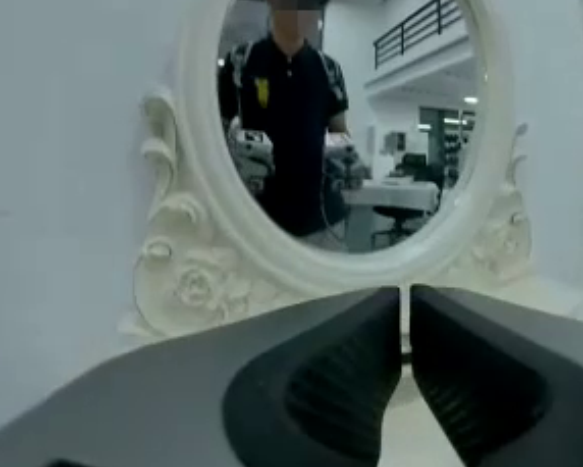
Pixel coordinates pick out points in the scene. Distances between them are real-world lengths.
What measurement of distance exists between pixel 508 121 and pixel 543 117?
0.153 metres

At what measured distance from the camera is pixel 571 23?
454 millimetres

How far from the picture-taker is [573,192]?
560 millimetres

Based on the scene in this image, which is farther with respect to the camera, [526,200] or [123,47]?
[526,200]

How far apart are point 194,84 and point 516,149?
547mm

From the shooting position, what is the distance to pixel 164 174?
392 mm

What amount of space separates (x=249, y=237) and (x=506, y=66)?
1.734ft

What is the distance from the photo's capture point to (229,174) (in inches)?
15.58

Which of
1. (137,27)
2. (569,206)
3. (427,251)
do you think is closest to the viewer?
(137,27)

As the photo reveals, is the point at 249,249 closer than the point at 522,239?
Yes

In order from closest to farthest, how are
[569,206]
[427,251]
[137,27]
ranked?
[137,27]
[427,251]
[569,206]

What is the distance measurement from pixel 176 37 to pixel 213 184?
18.9 cm

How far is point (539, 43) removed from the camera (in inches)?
17.09

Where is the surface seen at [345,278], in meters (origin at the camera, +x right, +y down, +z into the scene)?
(0.074, 0.065, 0.449)

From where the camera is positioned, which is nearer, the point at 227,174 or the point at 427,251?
the point at 227,174

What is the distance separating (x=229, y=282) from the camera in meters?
0.443

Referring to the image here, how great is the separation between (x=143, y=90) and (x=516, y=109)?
620 millimetres

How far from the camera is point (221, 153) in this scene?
1.271 ft

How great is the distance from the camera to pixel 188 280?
0.416m

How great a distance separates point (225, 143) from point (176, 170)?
0.068 m

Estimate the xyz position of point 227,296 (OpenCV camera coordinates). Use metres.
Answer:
(-0.086, 0.085, 0.445)

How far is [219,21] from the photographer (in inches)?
14.00

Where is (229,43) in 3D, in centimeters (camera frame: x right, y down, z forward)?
(-9.8, -24.3, 37.6)
